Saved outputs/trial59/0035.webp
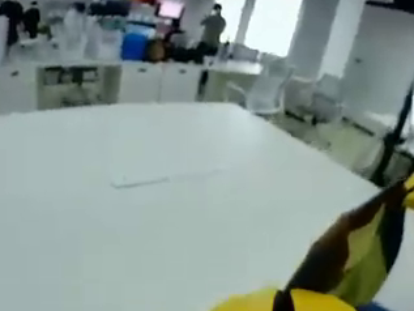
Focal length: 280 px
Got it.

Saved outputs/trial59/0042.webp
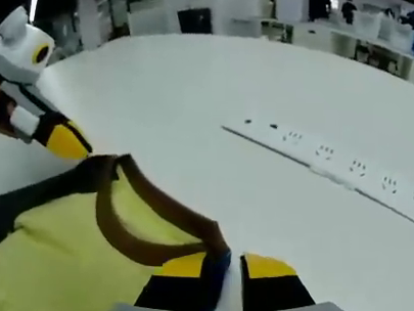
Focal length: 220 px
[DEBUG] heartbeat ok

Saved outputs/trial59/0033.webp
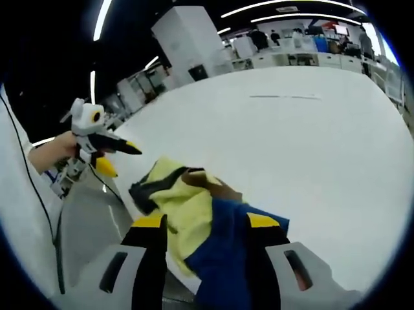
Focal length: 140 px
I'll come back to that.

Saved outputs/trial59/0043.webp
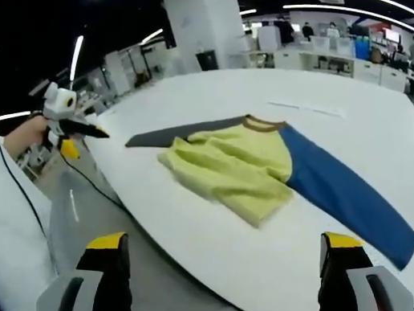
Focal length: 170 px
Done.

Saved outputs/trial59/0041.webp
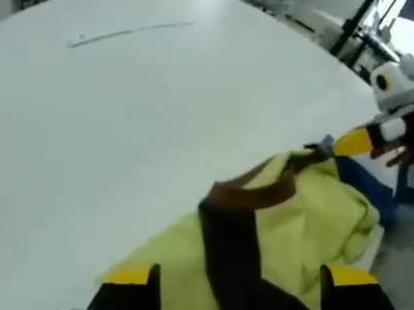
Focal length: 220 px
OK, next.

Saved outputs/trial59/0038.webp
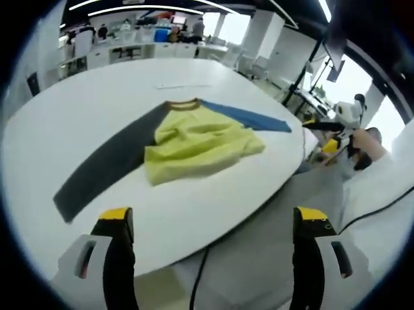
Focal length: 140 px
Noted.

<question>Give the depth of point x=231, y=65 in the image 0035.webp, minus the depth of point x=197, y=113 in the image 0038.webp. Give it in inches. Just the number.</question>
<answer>114.3</answer>
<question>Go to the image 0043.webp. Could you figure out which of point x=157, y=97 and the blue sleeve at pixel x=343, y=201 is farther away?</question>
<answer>point x=157, y=97</answer>
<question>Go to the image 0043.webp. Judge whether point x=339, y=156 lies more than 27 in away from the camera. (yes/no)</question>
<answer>No.</answer>
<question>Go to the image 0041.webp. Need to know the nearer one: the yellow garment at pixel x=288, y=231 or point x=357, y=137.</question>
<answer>yellow garment at pixel x=288, y=231</answer>
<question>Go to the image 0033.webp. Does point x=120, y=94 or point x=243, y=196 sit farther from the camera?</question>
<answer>point x=120, y=94</answer>
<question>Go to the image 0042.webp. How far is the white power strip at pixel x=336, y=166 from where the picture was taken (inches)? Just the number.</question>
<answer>7.8</answer>
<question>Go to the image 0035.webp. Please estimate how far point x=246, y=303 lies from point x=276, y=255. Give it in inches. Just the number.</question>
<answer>16.2</answer>
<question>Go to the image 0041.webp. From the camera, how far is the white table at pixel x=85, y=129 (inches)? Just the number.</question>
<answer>8.6</answer>
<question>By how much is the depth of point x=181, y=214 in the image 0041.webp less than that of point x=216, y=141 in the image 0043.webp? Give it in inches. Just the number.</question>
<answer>9.4</answer>
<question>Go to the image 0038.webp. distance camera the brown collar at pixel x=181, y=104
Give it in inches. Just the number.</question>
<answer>18.2</answer>
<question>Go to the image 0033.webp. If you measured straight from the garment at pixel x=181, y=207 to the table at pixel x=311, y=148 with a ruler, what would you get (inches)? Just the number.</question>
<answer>10.4</answer>
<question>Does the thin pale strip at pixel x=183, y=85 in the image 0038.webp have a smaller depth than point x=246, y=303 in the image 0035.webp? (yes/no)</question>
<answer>No.</answer>
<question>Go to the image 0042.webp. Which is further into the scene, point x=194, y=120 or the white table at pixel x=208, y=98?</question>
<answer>white table at pixel x=208, y=98</answer>
